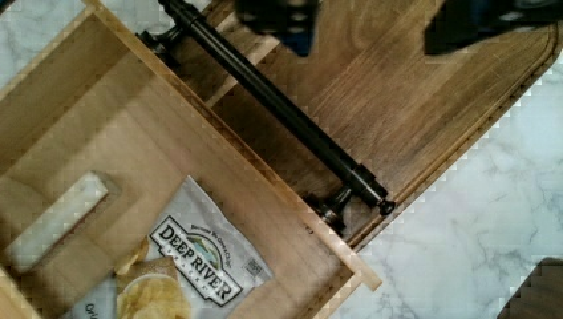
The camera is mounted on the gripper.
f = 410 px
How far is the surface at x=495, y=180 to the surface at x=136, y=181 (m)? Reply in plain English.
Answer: From the surface at x=495, y=180 to the surface at x=136, y=181 it is 0.38 m.
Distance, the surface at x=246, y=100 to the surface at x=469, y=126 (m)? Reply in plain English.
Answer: Between the surface at x=246, y=100 and the surface at x=469, y=126, the distance is 0.24 m.
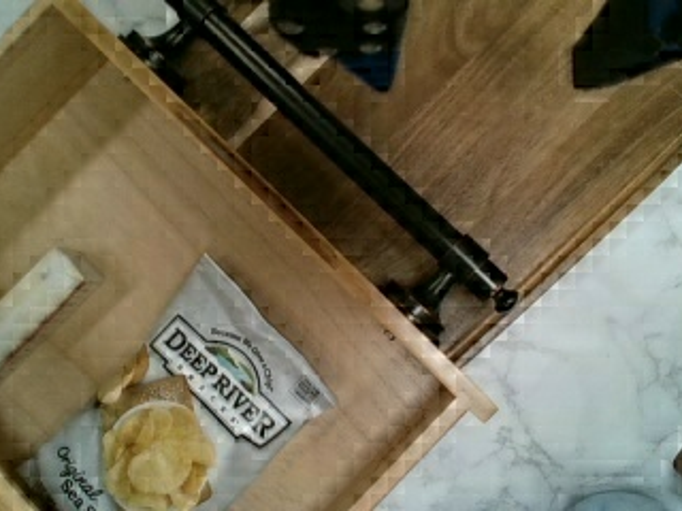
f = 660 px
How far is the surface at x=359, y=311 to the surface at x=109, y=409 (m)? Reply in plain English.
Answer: From the surface at x=359, y=311 to the surface at x=109, y=409 it is 0.17 m.
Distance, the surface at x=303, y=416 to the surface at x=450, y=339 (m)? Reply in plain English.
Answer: Between the surface at x=303, y=416 and the surface at x=450, y=339, the distance is 0.11 m.
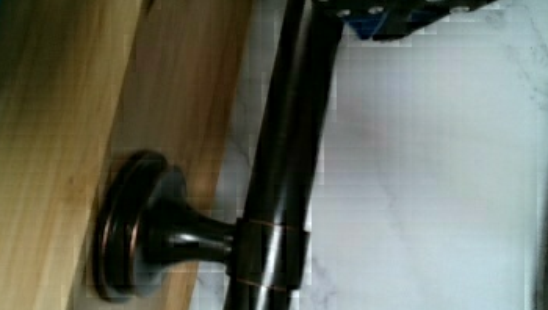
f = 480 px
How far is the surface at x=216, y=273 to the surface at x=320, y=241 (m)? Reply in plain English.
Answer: From the surface at x=216, y=273 to the surface at x=320, y=241 it is 0.05 m.
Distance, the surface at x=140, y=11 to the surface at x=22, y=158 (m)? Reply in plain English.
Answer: Between the surface at x=140, y=11 and the surface at x=22, y=158, the distance is 0.05 m.
